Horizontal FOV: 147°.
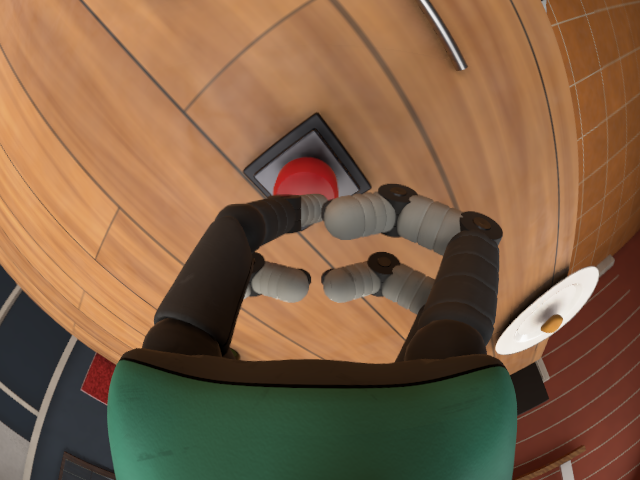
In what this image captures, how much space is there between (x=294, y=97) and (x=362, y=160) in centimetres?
6.7

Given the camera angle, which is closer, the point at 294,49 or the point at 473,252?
the point at 473,252

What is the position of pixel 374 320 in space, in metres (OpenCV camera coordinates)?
(0.069, 0.102, 0.300)

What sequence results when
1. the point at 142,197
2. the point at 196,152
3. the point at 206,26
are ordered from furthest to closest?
1. the point at 142,197
2. the point at 196,152
3. the point at 206,26

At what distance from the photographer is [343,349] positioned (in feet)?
1.145

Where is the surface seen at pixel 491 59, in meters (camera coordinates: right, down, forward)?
(0.126, -0.133, 0.118)

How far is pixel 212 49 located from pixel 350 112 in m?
0.106

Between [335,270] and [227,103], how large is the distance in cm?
13.5

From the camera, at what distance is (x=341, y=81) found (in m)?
0.140

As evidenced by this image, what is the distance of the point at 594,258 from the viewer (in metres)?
1.309

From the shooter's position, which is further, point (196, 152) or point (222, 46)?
point (196, 152)

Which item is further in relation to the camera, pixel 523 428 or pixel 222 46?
pixel 523 428

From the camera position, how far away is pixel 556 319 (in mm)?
280

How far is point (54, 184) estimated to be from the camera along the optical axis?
0.171m

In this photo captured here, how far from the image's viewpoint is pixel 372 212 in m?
0.085

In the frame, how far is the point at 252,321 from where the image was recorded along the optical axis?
304 mm

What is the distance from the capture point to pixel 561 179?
170 millimetres

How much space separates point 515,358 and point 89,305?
989 millimetres

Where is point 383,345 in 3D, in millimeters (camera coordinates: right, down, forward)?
(96, 159, 344)

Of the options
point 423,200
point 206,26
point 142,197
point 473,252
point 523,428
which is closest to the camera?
point 473,252

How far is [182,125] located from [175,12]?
90 millimetres

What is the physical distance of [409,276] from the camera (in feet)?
0.348

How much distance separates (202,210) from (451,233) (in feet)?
0.640
